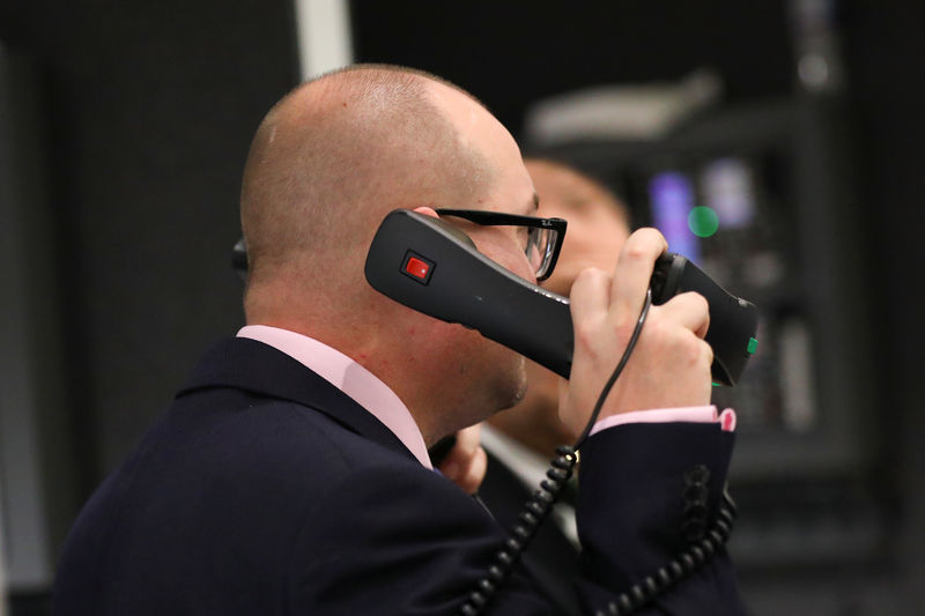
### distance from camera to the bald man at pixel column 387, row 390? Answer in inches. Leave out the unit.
44.8

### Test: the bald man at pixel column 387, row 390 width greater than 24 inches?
Nope.

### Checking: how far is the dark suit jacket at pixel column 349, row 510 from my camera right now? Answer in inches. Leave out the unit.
39.1

